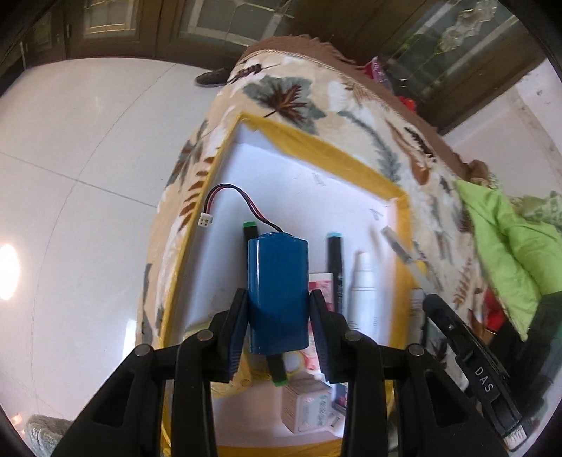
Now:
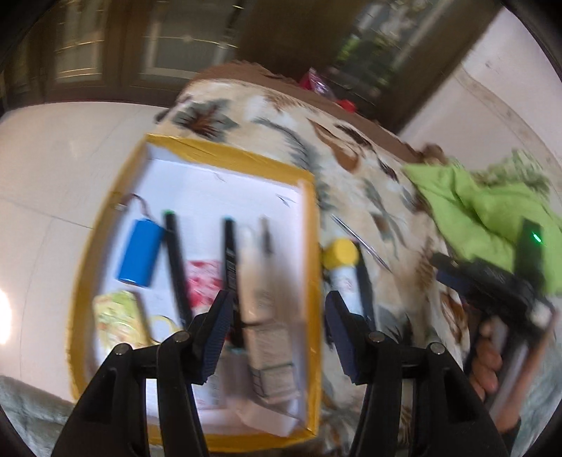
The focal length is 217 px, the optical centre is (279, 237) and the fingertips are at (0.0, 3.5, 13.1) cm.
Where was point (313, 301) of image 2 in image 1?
[400, 328]
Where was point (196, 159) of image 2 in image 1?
[295, 153]
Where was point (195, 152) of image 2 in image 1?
[296, 145]
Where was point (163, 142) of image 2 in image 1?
[261, 126]
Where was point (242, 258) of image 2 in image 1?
[354, 282]
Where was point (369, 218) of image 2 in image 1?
[433, 237]
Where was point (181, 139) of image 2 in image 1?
[281, 126]
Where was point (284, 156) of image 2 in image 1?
[373, 162]
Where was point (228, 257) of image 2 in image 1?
[336, 278]
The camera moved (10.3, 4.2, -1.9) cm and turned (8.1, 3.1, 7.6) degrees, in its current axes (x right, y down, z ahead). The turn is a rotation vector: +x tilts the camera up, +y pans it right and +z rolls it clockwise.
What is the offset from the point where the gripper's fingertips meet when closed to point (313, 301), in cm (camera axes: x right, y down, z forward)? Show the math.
Match in image 1: (400, 328)
Lens distortion: too large to triangulate
Estimated depth ~ 21.2 cm
Right of the camera ~ 3.5 cm
Down from the camera ~ 6.5 cm
From the fingertips = (right, down, depth) - fingertips = (3.5, 6.5, 21.2) - (0.0, 3.5, 13.1) = (3.5, 3.0, 8.1) cm
Between the fingers? no
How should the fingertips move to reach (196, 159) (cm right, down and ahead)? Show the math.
Match in image 1: (295, 153)
Lens distortion: too large to triangulate
Estimated depth ~ 25.2 cm
Right of the camera ~ -10.7 cm
Down from the camera ~ -10.0 cm
From the fingertips = (right, down, depth) - fingertips = (-10.7, -10.0, 25.2) - (0.0, 3.5, 13.1) = (-10.7, -13.5, 12.1) cm
Between the fingers? no
